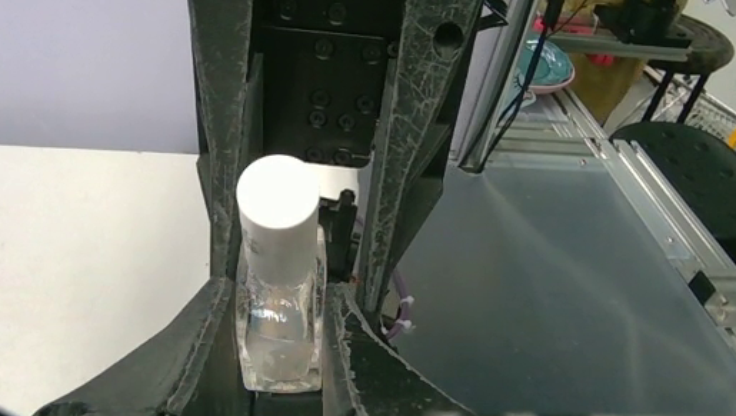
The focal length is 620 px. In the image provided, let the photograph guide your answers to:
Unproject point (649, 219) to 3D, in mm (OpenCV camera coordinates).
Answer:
(367, 16, 853)

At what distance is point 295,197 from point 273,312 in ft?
0.10

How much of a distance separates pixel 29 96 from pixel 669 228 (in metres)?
0.84

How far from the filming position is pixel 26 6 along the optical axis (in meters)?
0.68

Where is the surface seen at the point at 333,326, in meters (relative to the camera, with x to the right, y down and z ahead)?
(-0.006, 0.021, 0.110)

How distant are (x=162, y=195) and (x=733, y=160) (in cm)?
96.2

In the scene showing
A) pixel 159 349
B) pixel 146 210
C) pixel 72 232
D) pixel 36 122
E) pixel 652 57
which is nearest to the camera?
pixel 159 349

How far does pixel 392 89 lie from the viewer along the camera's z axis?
172 mm

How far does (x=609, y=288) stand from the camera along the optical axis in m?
0.74

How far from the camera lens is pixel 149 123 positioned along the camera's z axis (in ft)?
2.62

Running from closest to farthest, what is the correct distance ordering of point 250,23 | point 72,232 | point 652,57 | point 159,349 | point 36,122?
point 159,349, point 250,23, point 72,232, point 36,122, point 652,57

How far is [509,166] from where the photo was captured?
893 millimetres

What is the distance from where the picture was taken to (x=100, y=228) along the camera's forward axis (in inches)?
25.63

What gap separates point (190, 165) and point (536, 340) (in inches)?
17.87

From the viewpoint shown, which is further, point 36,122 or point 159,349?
point 36,122

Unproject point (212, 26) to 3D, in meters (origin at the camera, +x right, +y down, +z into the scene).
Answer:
(-0.041, -0.048, 0.160)

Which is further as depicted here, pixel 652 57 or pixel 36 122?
pixel 652 57

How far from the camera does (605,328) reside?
0.69 meters

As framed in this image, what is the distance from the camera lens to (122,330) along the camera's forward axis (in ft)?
1.83

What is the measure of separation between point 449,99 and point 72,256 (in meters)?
0.54

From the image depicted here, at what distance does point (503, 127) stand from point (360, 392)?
0.78m

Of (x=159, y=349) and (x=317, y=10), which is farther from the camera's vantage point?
(x=317, y=10)

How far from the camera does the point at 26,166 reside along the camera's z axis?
0.70 metres
